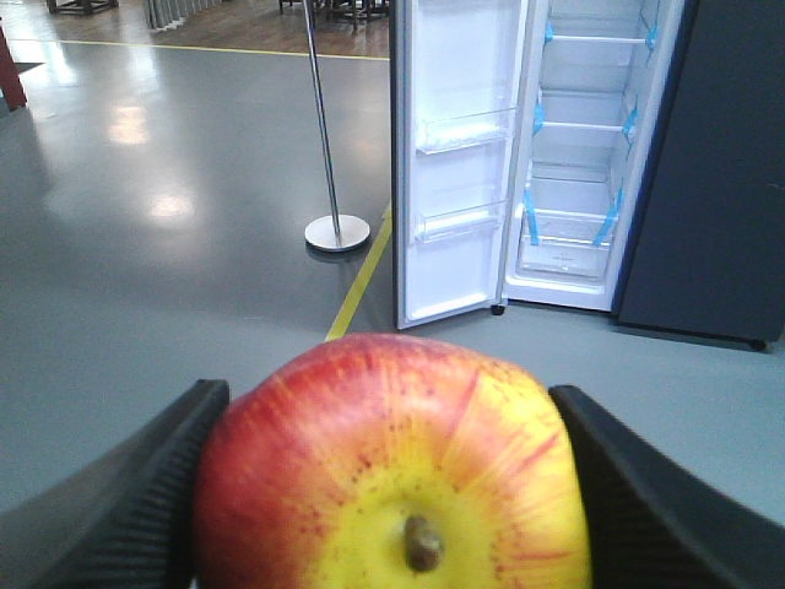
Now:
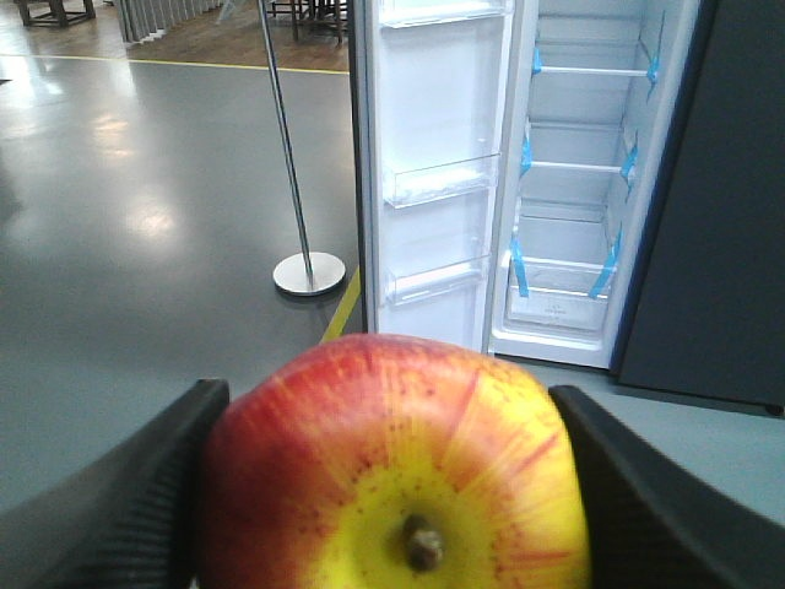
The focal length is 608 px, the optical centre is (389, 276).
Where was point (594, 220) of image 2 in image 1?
[598, 180]
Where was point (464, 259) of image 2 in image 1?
[483, 203]
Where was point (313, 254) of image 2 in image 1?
[341, 216]
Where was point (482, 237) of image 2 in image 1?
[499, 186]
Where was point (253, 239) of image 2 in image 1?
[282, 205]
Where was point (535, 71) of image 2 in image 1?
[547, 40]
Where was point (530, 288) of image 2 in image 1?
[540, 237]
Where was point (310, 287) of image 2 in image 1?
[339, 244]
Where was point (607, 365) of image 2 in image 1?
[609, 307]
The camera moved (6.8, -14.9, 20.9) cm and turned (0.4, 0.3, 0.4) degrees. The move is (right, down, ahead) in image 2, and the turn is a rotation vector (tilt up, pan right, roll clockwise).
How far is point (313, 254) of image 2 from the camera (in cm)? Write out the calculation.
In image 1: (341, 216)
Lens distortion: small
Corrected for the turn = (341, 216) rotated by (-0.4, -0.3, -0.4) degrees = (337, 221)
Parallax in y = 221 - 254 = -33 px
Pixels from centre = 221 - 276 = -55 px
Depth = (focal length * move down - pixels from centre * move ahead) / parallax = (608 * (-14.9) - (-55) * 20.9) / (-33) = (-9059.2 - (-1149.5)) / (-33) = -7909.7 / (-33) = 239.7 cm
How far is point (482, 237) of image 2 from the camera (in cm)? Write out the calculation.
In image 1: (499, 186)
Lens distortion: small
Corrected for the turn = (499, 186) rotated by (-0.4, -0.3, -0.4) degrees = (495, 190)
Parallax in y = 190 - 237 = -47 px
Pixels from centre = 190 - 276 = -86 px
Depth = (focal length * move down - pixels from centre * move ahead) / parallax = (608 * (-14.9) - (-86) * 20.9) / (-47) = (-9059.2 - (-1797.4)) / (-47) = -7261.8 / (-47) = 154.5 cm
